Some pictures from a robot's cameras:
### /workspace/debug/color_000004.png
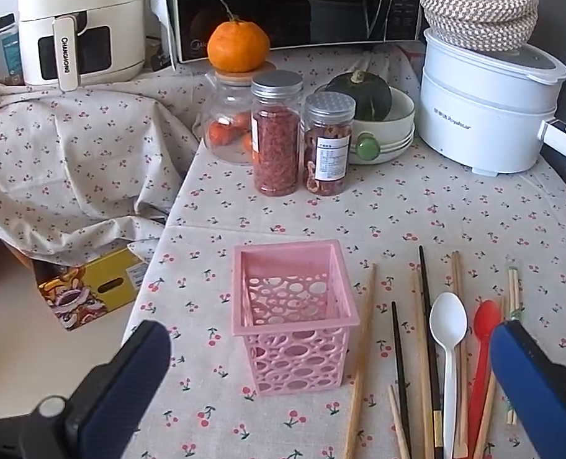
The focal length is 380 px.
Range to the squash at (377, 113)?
49.3 centimetres
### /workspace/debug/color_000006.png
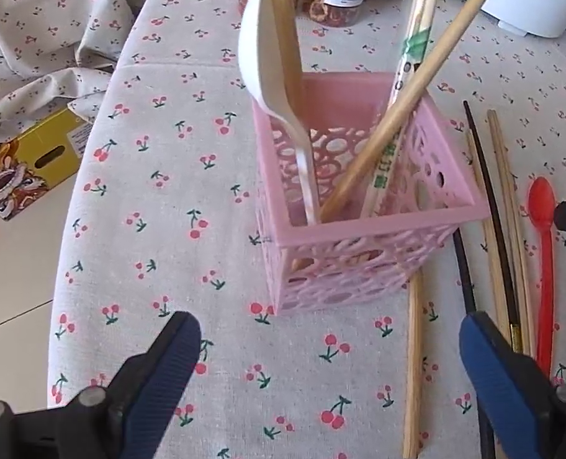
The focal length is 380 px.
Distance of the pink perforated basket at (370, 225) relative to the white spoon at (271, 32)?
7.0 centimetres
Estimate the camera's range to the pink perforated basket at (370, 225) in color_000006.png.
11.5 centimetres
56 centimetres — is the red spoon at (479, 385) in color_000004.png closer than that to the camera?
yep
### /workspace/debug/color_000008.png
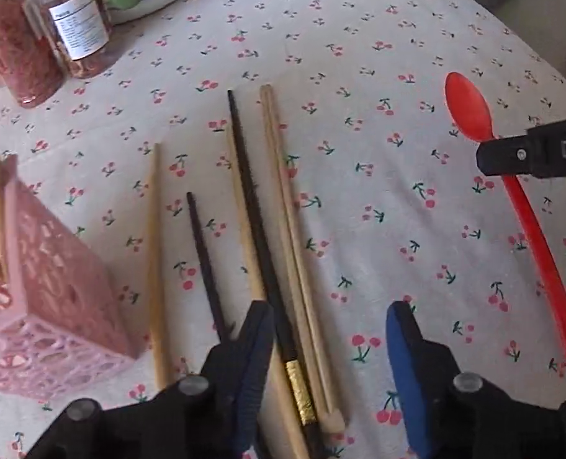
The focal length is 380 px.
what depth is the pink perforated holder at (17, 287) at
10.4 centimetres
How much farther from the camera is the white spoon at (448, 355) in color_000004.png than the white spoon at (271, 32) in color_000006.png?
17.3 centimetres
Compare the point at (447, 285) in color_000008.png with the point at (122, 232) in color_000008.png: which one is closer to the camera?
the point at (447, 285) in color_000008.png
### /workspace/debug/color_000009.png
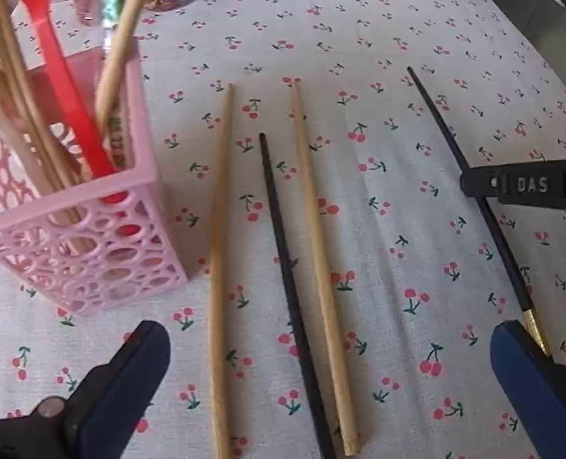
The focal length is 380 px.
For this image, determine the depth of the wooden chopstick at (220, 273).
19.0 centimetres
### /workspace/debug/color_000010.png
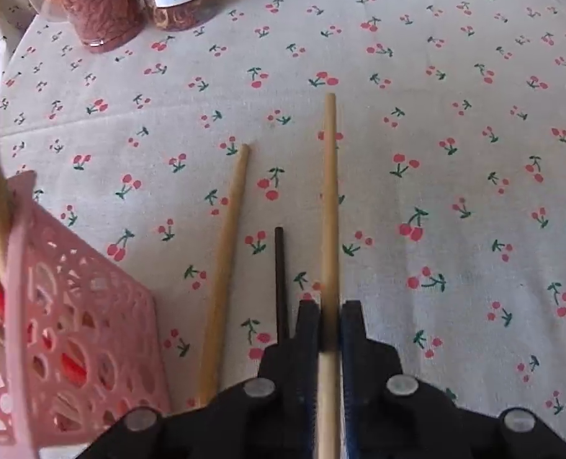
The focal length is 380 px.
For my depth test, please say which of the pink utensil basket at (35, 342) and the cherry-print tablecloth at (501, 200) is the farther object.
the cherry-print tablecloth
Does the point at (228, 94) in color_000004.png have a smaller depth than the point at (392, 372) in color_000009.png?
nope
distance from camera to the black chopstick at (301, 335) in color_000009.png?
18.1 centimetres
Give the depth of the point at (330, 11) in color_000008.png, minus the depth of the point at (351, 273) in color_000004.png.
-6.3 centimetres
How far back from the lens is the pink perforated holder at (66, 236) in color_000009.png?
11.6 centimetres
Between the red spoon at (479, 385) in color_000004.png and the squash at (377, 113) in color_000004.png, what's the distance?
37.0 centimetres
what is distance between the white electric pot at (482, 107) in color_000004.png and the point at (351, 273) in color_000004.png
28.7 centimetres
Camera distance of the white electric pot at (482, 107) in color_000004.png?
43.7 centimetres
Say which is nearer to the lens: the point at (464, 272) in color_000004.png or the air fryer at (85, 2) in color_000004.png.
the point at (464, 272) in color_000004.png
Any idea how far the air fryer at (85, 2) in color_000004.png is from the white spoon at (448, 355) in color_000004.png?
65.8 centimetres
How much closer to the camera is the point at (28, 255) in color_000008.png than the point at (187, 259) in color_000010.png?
6.2 centimetres
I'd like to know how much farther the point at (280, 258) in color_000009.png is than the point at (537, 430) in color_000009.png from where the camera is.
13.5 centimetres
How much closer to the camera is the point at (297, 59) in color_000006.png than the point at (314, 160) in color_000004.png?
31.9 centimetres
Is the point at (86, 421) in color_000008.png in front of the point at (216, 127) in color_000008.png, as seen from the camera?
yep
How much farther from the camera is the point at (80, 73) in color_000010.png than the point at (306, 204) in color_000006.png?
8.4 centimetres
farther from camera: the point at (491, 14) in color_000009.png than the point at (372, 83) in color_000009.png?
yep
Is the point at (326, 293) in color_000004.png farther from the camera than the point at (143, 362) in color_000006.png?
yep
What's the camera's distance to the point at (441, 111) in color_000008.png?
25.3 centimetres
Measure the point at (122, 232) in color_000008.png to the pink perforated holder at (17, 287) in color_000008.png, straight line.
12.4 centimetres
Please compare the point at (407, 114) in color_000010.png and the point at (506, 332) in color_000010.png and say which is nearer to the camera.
the point at (506, 332) in color_000010.png
